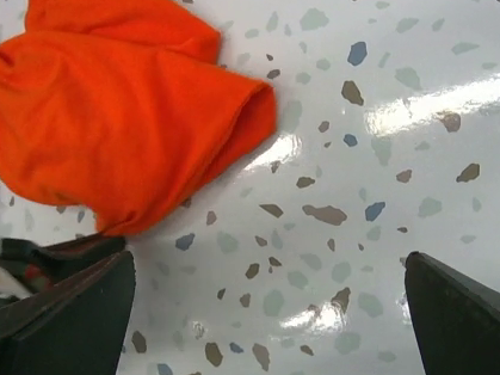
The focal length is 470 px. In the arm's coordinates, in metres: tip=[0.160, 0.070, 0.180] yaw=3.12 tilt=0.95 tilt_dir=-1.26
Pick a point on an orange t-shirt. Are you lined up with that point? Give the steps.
Orange t-shirt: at (105, 109)
Spot straight below the gripper: (379, 237)
Gap right in the image: about -0.187 m
Gap up in the image: about 0.090 m
Image right, in the arm's axes = (cos(yaw), sin(yaw)) = (cos(3.12), sin(3.12)) = (-1.000, 0.022)
Image up, in the arm's axes = (-sin(yaw), cos(yaw)) = (-0.022, -1.000)
Move = gap right * image right + gap up * image up = -0.187 * (-1.000, 0.022) + 0.090 * (-0.022, -1.000) = (0.185, -0.094) m
Target = tip + move = (0.160, 0.070) + (0.185, -0.094) = (0.345, -0.024) m
Distance to move = sqrt(0.185^2 + (-0.094)^2) = 0.208 m
Lined up (within 0.02 m)? 0.208 >= 0.02, so no
